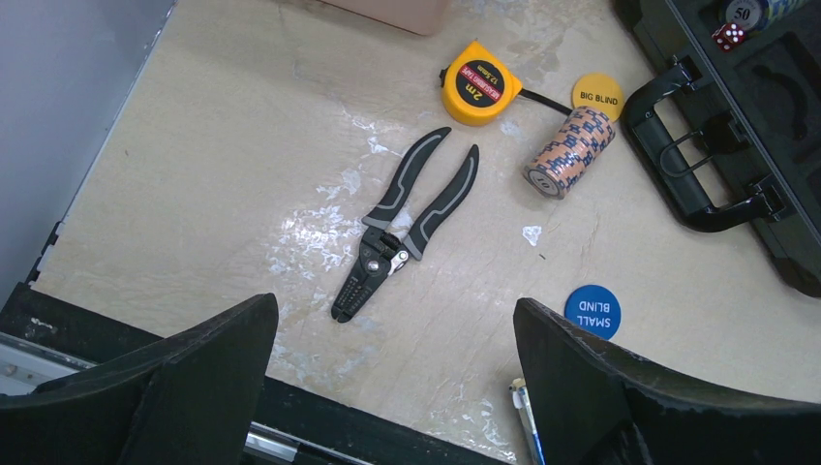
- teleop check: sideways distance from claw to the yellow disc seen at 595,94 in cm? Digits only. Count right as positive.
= +17
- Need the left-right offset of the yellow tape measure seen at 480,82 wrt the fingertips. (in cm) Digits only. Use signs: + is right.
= +6
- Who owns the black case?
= Can't tell from the photo
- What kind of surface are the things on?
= A worn, pale beige surface
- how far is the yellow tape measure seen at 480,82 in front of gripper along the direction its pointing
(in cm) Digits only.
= 23
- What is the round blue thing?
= A small blind button
